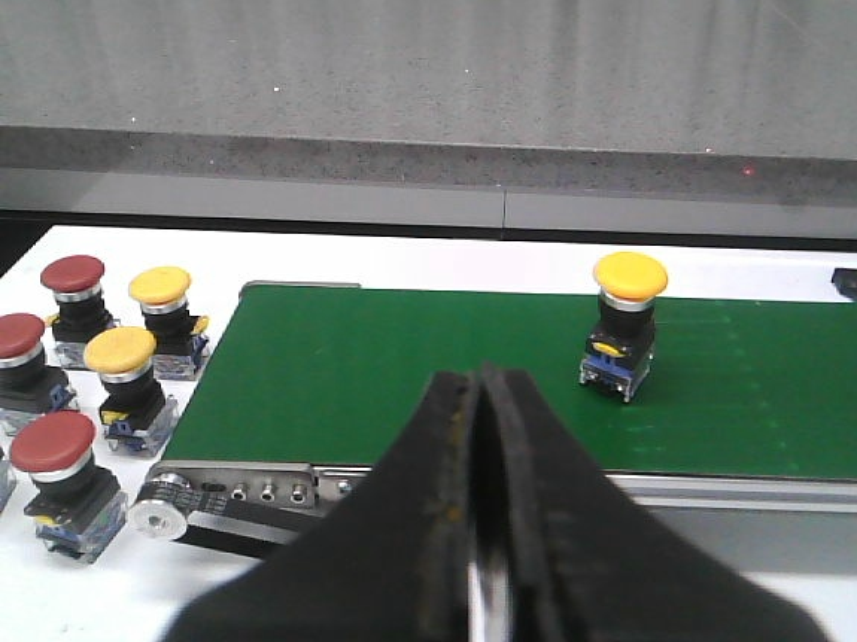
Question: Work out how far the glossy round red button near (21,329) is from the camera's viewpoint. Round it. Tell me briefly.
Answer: The camera is 43 cm from the glossy round red button near (21,329).

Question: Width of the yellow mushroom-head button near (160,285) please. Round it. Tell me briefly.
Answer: Maybe 4 cm.

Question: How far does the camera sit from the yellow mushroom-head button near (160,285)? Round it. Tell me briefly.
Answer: It's 48 cm away.

